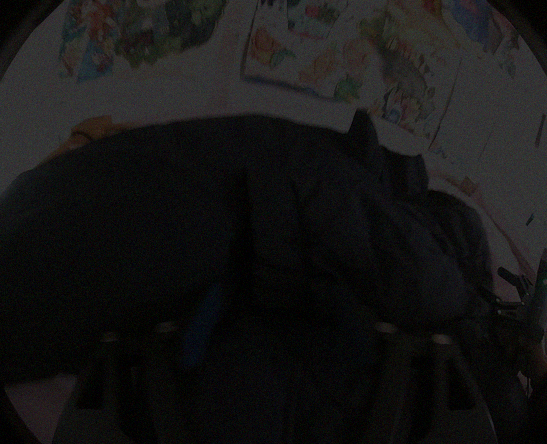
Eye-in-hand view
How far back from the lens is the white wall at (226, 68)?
327 millimeters
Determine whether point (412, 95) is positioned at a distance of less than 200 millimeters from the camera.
No
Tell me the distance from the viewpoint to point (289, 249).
139 millimeters
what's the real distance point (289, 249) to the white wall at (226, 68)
406 millimeters
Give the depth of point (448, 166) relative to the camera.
494 millimeters
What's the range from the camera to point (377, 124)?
427 millimeters
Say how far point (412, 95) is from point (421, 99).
34 millimeters
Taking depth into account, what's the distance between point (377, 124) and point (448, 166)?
330 millimeters
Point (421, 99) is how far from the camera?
359 millimeters
